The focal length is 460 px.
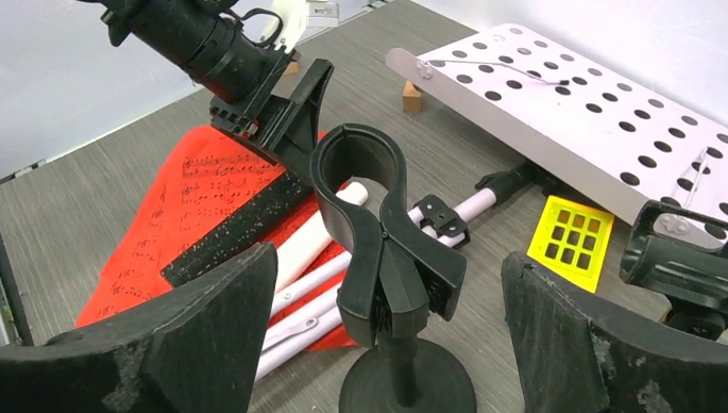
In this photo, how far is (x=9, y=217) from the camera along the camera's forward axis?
1.896ft

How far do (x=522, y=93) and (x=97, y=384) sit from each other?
0.54m

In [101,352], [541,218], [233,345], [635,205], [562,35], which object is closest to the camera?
[101,352]

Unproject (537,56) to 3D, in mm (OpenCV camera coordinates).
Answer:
(230, -197, 591)

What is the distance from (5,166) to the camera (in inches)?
27.01

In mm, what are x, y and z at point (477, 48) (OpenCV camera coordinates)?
(150, -207, 593)

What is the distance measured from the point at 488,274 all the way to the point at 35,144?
66.4 centimetres

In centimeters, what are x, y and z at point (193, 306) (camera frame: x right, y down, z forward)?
(-3.5, 2.0, 9.7)

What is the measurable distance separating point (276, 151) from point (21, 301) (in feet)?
1.05

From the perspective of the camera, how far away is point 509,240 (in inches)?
18.13

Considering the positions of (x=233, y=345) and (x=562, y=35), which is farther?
(x=562, y=35)

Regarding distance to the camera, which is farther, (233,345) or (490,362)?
(490,362)

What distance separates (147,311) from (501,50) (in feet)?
1.95

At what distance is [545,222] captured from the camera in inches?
16.87

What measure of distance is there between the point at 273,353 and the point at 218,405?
0.796 ft

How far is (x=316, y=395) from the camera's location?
0.39 metres

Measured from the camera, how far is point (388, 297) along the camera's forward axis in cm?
17.7

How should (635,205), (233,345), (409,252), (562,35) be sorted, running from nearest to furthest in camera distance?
(233,345), (409,252), (635,205), (562,35)

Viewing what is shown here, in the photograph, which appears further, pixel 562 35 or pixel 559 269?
pixel 562 35

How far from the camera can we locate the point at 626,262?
20.0 centimetres

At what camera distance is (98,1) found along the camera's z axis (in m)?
0.31

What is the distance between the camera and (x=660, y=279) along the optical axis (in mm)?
180

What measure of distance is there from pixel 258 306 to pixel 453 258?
0.264 ft
